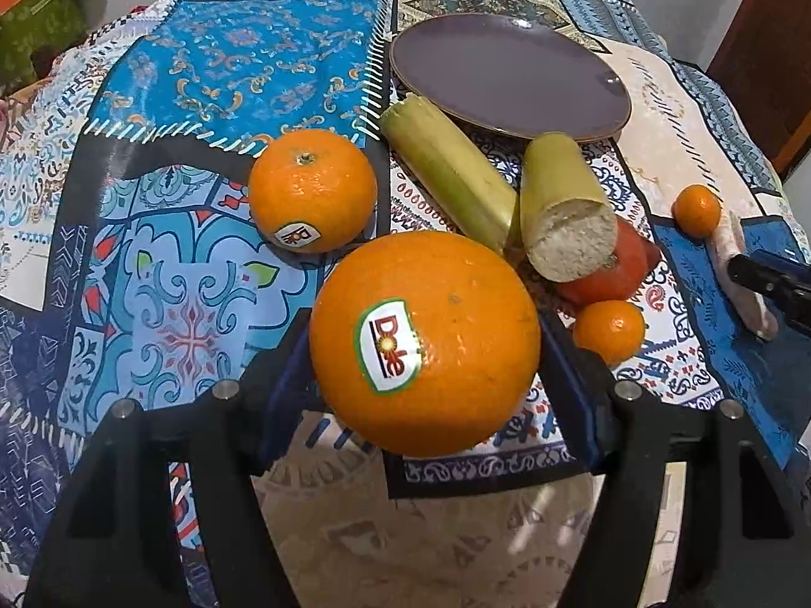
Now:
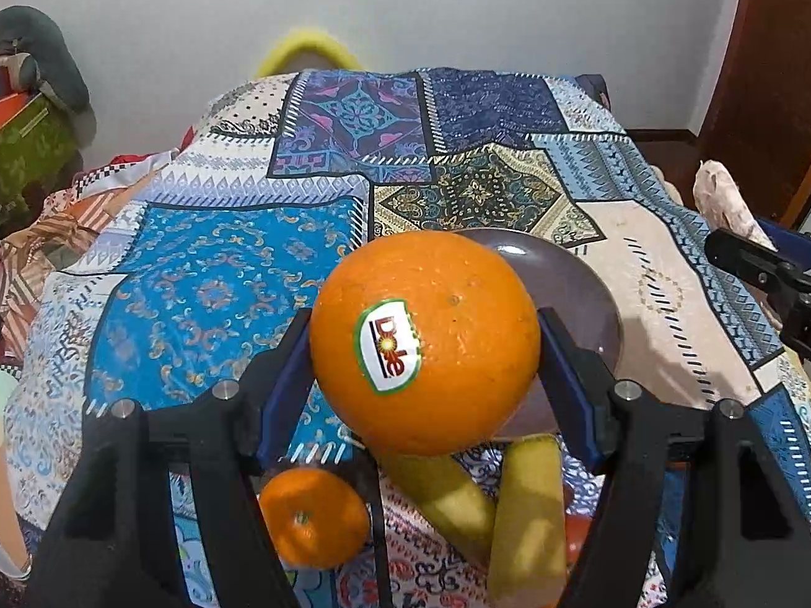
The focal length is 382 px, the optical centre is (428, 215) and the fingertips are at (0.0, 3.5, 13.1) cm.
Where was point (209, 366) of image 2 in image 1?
[227, 81]
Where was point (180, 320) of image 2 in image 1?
[206, 48]
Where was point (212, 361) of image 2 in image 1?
[231, 77]
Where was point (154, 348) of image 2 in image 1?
[175, 66]
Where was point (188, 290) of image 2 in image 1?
[217, 32]
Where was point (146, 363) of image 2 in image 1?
[163, 79]
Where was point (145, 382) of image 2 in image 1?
[157, 96]
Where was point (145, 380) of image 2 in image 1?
[157, 94]
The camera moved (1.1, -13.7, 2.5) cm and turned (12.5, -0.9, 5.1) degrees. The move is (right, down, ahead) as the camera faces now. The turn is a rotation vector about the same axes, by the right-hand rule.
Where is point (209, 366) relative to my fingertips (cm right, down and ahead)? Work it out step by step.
In image 1: (227, 81)
Lens distortion: too large to triangulate
Depth by eye ≈ 22.3 cm
Right of the camera ≈ -15.6 cm
Down from the camera ≈ 10.7 cm
Offset = (right, down, depth) − fingertips = (-15.6, 10.7, 22.3) − (0.0, 3.5, 13.1) = (-15.6, 7.2, 9.2) cm
If I closed now, would that point be between the fingertips? no
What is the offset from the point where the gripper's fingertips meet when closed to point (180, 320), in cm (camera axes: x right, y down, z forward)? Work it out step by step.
In image 1: (206, 48)
Lens distortion: too large to triangulate
Depth by eye ≈ 23.4 cm
Right of the camera ≈ -18.6 cm
Down from the camera ≈ 7.8 cm
Offset = (right, down, depth) − fingertips = (-18.6, 7.8, 23.4) − (0.0, 3.5, 13.1) = (-18.6, 4.3, 10.3) cm
If I closed now, would that point be between the fingertips? no
